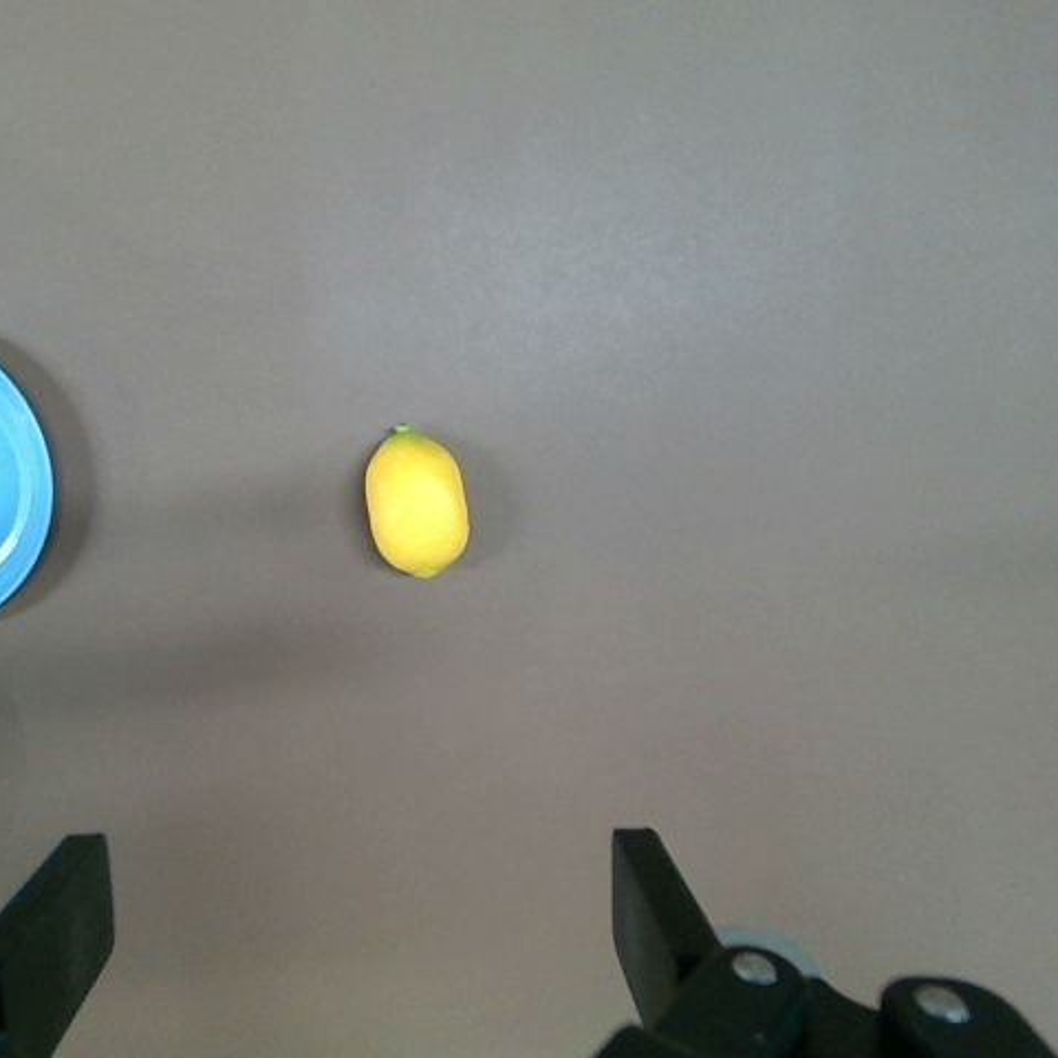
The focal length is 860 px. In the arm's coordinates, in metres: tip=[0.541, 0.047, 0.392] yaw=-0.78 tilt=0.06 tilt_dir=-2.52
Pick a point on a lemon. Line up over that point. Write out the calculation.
Lemon: pixel (417, 505)
Where the gripper would land: (401, 535)
Offset right in the image ≈ 0.010 m
Offset up in the image ≈ 0.017 m
Image right, in the arm's axes = (cos(yaw), sin(yaw)) = (cos(-0.78), sin(-0.78)) = (0.711, -0.703)
Image up, in the arm's axes = (-sin(yaw), cos(yaw)) = (0.703, 0.711)
Move = offset right × image right + offset up × image up = 0.010 × (0.711, -0.703) + 0.017 × (0.703, 0.711) = (0.019, 0.005) m
New position = tip + move = (0.541, 0.047) + (0.019, 0.005) = (0.560, 0.052) m
Length of the move = √(0.019² + 0.005²) = 0.01965 m
Lined up to begin with (within 0.02 m)? 0.01965 < 0.02, so yes
